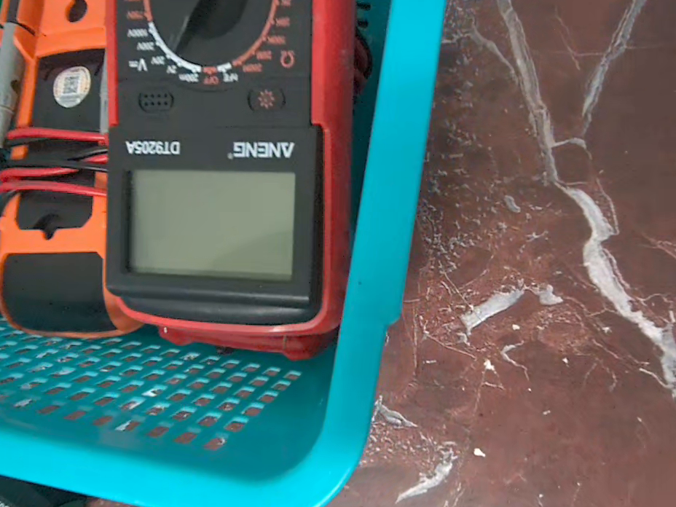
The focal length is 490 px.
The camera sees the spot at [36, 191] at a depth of 25cm.
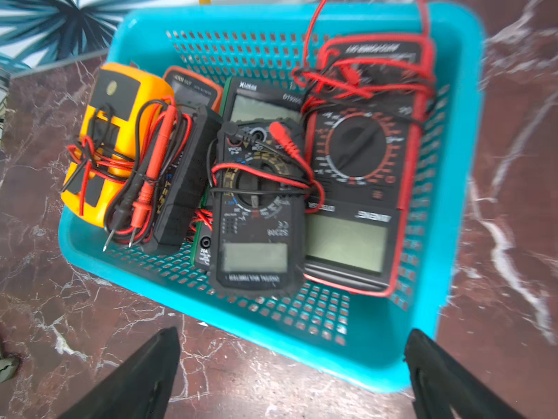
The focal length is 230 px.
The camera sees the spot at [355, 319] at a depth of 21cm.
